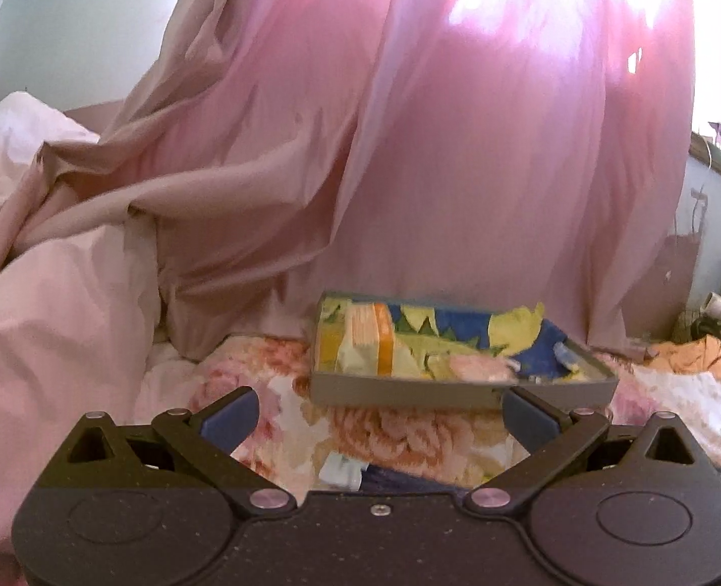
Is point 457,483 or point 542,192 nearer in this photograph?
point 457,483

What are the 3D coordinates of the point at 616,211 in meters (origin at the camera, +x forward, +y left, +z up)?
(0.648, -0.537, 0.175)

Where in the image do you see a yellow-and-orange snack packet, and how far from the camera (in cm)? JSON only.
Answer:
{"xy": [369, 337], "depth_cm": 36.6}

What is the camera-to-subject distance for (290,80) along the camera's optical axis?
517 mm

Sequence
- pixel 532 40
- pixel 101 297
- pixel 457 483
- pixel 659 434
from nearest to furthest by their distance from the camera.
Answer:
pixel 659 434, pixel 101 297, pixel 457 483, pixel 532 40

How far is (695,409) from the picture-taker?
1.440ft

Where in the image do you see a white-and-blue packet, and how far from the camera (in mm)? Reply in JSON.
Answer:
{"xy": [349, 474], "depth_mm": 321}

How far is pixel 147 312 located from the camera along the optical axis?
39.1 cm

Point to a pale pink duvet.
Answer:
[49,315]

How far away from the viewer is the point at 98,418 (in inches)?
3.21

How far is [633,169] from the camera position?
61.3 centimetres

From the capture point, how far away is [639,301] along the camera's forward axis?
758mm

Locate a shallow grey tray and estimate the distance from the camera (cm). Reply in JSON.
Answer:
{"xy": [457, 391], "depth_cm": 33.6}

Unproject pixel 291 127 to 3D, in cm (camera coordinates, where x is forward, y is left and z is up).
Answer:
(50.7, 10.2, 24.1)

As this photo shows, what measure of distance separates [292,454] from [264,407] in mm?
56

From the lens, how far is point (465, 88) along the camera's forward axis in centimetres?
56.3

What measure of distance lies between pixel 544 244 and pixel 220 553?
27.46 inches

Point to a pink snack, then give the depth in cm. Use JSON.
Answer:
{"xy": [478, 368], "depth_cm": 39.3}

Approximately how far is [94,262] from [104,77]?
0.658m

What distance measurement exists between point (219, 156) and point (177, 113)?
92 mm

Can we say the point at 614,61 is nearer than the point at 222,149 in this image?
No

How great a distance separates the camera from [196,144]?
0.480 m
